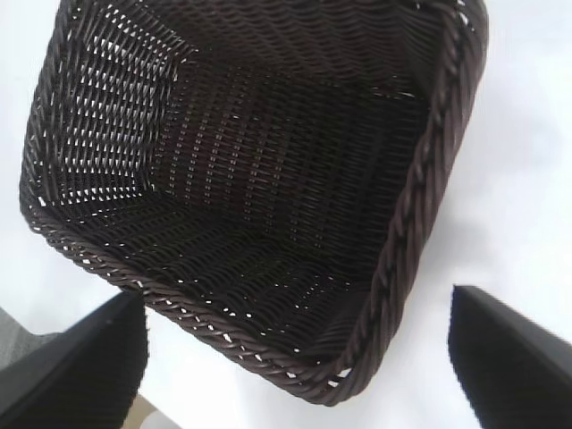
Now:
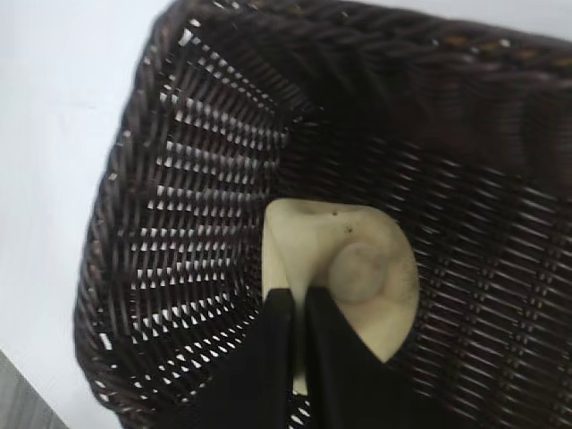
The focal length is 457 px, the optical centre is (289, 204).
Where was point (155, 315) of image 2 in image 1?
[79, 191]
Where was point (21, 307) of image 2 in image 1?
out of view
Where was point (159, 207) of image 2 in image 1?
[78, 113]
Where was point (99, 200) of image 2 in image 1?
[34, 102]
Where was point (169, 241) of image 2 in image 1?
[88, 140]
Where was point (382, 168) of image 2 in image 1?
[234, 82]
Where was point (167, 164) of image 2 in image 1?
[81, 81]
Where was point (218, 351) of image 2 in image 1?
[124, 213]
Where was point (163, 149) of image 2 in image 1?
[78, 70]
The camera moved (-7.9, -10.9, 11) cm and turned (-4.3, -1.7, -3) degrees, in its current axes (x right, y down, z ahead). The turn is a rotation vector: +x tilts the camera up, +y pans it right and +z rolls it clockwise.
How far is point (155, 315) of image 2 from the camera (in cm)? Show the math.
Match in image 1: (79, 191)
Lens distortion: small
Corrected for the turn = (79, 191) rotated by (4.3, 1.7, 3) degrees = (96, 146)
Disparity in y = 146 − 315 = -169 px
Pixels from centre = 146 − 204 = -58 px
Depth = (focal length × move down − pixels from centre × move ahead) / disparity = (457 × (-10.9) − (-58) × 11) / (-169) = (-4981.3 − (-638)) / (-169) = -4343.3 / (-169) = 25.7 cm
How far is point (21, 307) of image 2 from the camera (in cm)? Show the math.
Match in image 1: out of view, so can't triangulate
Estimated depth ≈ 41.5 cm
